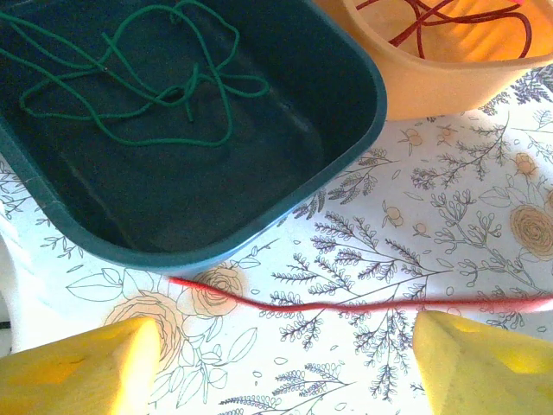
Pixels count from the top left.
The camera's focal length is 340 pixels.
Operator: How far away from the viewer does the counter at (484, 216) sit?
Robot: 23.1 centimeters.
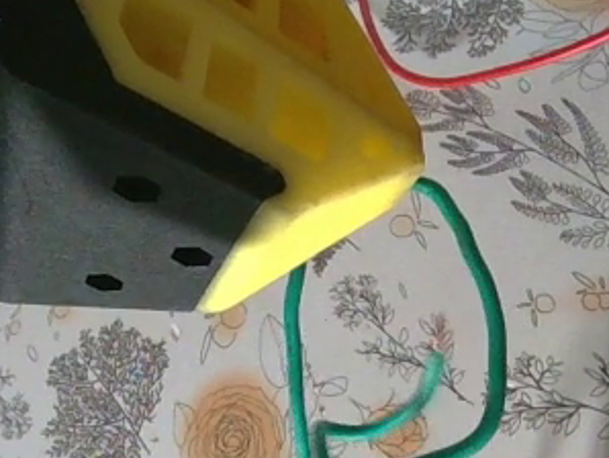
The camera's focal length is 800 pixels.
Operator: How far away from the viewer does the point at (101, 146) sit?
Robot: 9.1 centimeters.
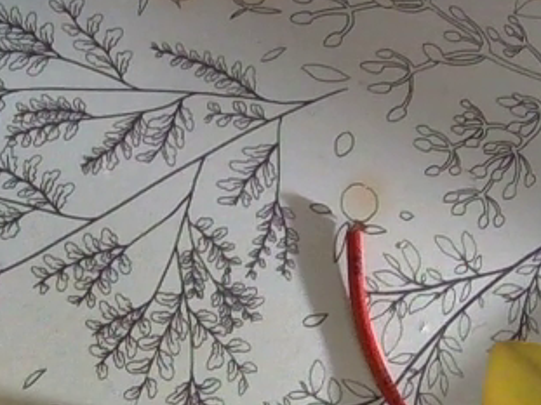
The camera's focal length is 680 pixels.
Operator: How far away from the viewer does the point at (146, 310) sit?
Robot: 13.9 centimeters.
